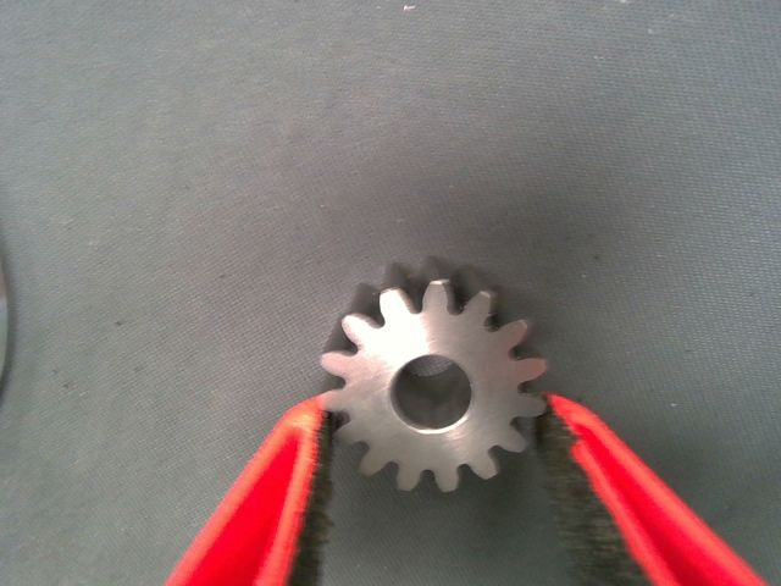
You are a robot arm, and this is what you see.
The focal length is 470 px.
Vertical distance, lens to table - 11 centimeters
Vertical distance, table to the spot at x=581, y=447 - 3 centimeters
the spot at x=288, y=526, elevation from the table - 5 centimeters
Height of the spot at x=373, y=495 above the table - 0 centimeters
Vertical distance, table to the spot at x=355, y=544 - 0 centimeters
